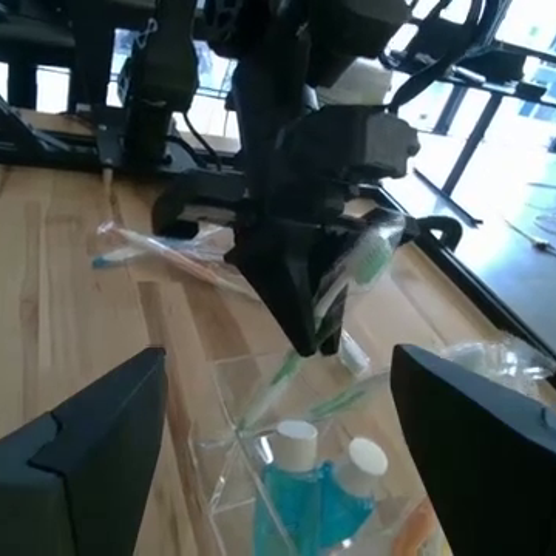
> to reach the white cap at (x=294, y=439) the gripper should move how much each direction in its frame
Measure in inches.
right 0.7 in, down 4.6 in and forward 4.8 in
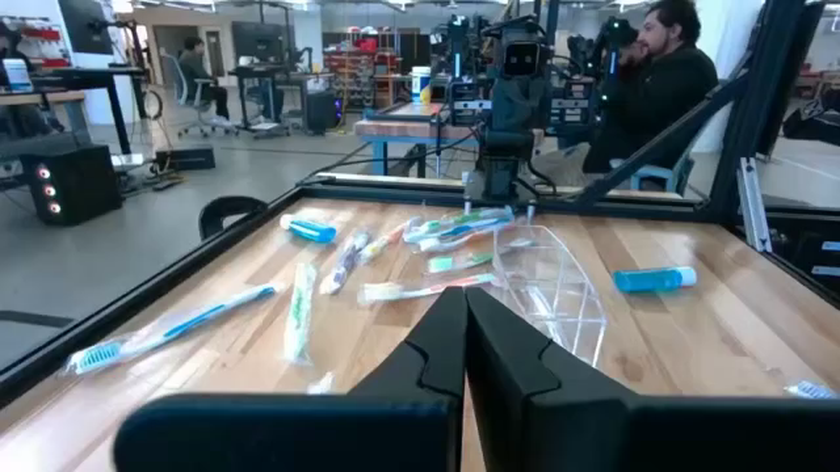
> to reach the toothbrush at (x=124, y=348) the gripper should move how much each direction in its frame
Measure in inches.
left 10.4 in, down 6.0 in and forward 8.2 in
